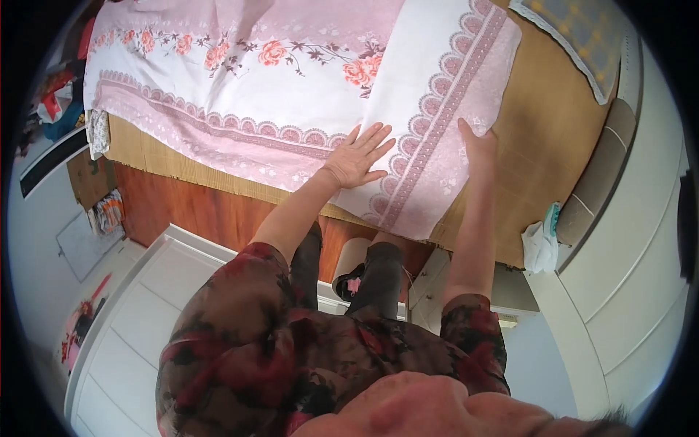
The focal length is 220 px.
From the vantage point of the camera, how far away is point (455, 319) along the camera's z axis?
29.2 centimetres

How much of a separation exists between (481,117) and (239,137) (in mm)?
536

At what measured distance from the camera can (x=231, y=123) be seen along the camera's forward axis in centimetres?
43.5

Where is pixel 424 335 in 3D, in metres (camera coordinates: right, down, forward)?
(0.104, 0.156, 0.284)

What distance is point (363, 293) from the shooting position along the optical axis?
66.0 centimetres

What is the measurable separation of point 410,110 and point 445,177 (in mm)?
150

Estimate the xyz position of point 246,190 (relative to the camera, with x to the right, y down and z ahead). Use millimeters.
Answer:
(-292, -101, 563)

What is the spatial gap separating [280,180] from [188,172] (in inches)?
12.96

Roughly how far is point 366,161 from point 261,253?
290 millimetres

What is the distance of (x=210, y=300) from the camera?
6.98 inches

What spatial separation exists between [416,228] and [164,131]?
740 millimetres

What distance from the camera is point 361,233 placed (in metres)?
1.070

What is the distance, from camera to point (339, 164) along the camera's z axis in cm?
45.5

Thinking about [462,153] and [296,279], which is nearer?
[462,153]

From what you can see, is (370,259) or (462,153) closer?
(462,153)

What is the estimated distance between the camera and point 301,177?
495mm

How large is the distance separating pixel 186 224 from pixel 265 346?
1.499m

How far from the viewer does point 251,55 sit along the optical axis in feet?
1.108

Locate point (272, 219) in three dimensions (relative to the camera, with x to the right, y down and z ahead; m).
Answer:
(-0.124, -0.011, 0.331)

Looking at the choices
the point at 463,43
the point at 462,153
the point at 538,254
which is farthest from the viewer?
the point at 538,254

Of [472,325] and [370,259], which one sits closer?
[472,325]

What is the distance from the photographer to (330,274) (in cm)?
127.4

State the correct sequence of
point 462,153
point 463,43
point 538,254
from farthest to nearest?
point 538,254, point 462,153, point 463,43
